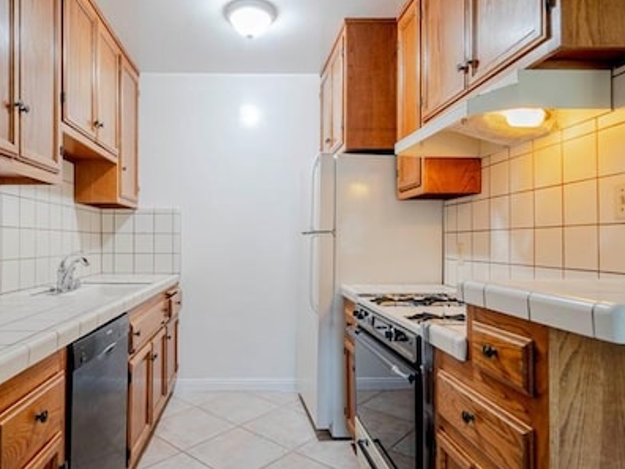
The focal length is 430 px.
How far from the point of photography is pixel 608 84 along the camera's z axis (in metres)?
1.42

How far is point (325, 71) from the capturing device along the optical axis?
2.98 meters

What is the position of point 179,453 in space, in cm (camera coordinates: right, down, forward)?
(-71, 116, 216)

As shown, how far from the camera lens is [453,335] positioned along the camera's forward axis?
1227mm

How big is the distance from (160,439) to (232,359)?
871 millimetres

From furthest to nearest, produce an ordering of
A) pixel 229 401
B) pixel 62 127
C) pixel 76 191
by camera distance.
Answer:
pixel 229 401 > pixel 76 191 > pixel 62 127

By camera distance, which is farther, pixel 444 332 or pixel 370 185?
pixel 370 185

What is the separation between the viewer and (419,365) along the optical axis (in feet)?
4.56

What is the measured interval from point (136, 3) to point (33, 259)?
4.61ft

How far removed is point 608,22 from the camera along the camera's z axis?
126 cm

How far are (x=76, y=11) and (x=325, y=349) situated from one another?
213 cm

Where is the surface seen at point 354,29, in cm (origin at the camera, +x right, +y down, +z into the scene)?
(21, -115, 245)

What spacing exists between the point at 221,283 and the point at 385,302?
1.54m

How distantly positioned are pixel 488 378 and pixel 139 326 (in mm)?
1473

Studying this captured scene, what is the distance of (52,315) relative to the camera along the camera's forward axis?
1246mm

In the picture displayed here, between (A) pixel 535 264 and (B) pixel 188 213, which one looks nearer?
(A) pixel 535 264

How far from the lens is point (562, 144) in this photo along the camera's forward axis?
1.64 metres

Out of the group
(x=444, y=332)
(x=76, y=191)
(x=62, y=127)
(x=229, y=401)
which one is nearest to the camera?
(x=444, y=332)

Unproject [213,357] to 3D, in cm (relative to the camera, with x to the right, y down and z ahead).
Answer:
(-75, 91, 307)

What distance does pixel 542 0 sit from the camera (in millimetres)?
1305

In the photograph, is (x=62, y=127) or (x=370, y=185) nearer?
(x=62, y=127)

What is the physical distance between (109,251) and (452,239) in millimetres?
2268

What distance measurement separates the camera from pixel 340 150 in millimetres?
2581
